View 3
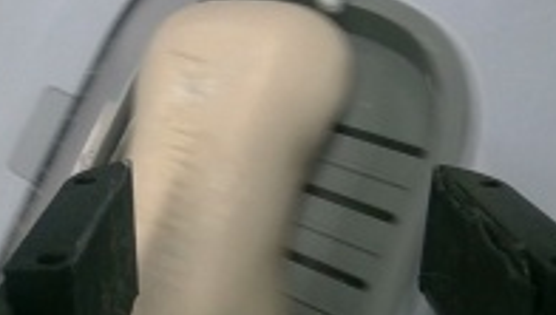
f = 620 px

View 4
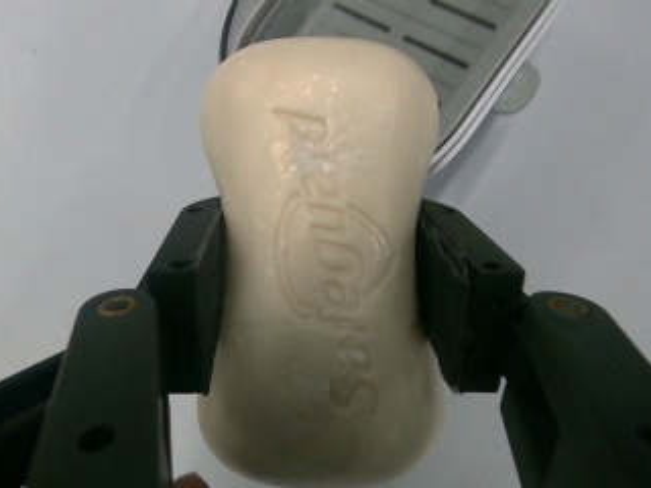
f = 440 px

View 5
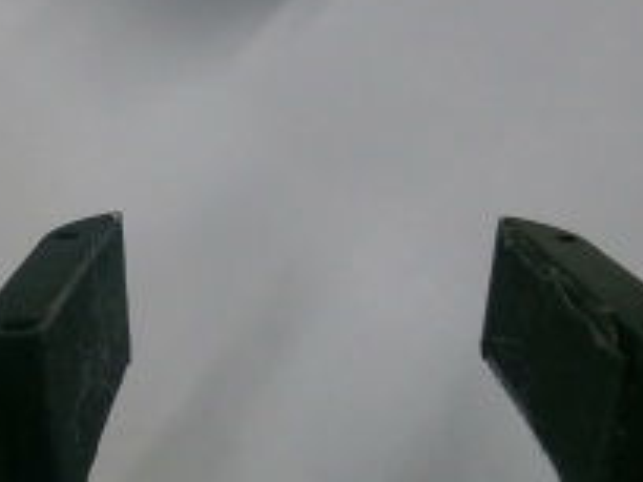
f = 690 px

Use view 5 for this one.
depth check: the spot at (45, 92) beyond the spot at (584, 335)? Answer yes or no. yes
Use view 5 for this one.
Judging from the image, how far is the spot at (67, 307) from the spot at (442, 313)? 11.8 cm
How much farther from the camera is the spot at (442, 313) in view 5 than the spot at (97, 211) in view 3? 9.1 cm
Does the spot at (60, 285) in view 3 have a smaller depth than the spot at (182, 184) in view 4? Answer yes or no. yes
